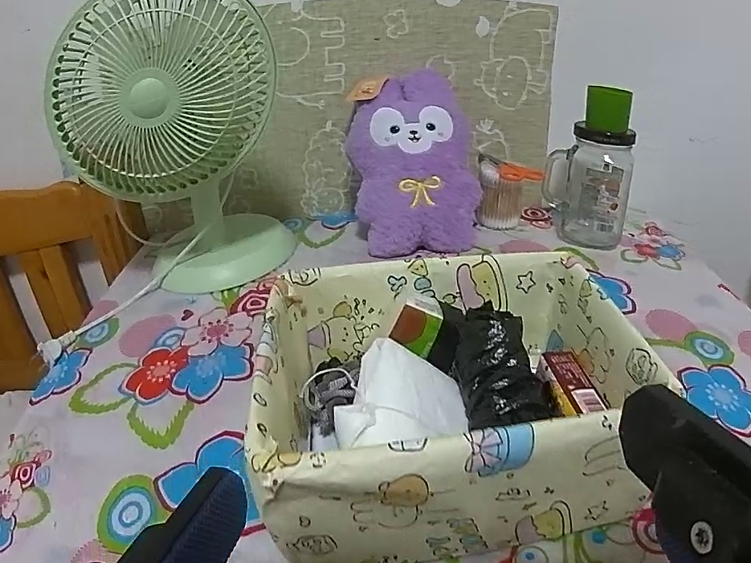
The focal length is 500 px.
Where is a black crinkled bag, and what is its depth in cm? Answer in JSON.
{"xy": [499, 369], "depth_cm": 27.7}
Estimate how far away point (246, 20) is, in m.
0.325
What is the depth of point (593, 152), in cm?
50.4
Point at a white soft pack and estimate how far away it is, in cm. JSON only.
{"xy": [402, 401], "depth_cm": 25.0}
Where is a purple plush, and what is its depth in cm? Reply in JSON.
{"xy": [414, 172], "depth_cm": 49.9}
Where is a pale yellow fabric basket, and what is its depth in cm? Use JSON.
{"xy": [442, 493], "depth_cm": 19.3}
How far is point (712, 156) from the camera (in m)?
0.658
